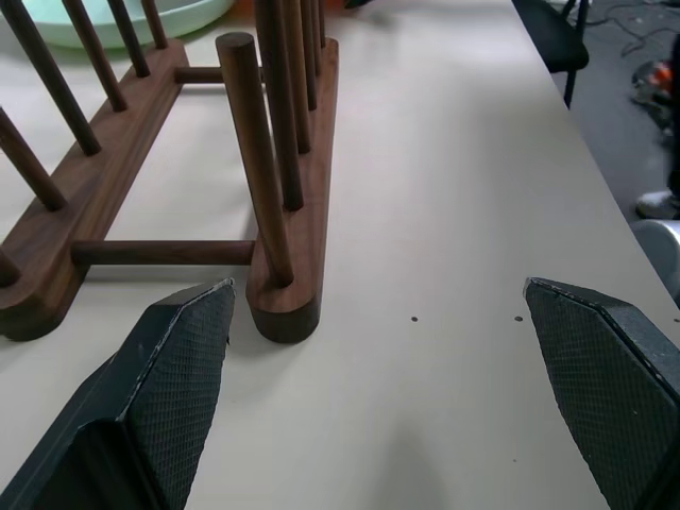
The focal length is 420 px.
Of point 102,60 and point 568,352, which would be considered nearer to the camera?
point 568,352

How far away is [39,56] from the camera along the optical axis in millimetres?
156

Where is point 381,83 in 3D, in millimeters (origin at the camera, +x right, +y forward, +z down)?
(26, 262, -109)

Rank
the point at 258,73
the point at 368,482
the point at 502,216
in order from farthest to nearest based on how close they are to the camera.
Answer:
1. the point at 502,216
2. the point at 368,482
3. the point at 258,73

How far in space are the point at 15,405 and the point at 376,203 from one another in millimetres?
152

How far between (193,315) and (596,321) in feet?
0.242

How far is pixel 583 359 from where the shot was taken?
0.077 m

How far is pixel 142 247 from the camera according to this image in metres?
0.159

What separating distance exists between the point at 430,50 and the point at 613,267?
20.2 cm

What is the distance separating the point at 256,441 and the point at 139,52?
0.223 m

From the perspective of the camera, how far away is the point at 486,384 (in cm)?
13.5

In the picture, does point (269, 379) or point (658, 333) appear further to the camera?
point (269, 379)

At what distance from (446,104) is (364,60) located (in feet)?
0.242

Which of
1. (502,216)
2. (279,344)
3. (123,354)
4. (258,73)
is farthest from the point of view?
(502,216)

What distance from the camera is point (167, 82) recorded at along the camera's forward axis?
0.249 metres

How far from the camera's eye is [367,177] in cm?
20.2

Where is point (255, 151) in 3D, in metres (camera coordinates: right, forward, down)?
(-0.020, 0.100, -0.025)

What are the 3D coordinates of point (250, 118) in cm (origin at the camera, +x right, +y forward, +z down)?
(-2.0, 9.3, -3.1)

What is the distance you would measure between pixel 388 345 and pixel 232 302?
0.063 metres

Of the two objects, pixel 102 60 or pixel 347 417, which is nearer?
pixel 347 417

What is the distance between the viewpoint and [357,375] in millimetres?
137

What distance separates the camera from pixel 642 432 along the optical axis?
0.203ft

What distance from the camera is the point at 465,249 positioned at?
173 millimetres
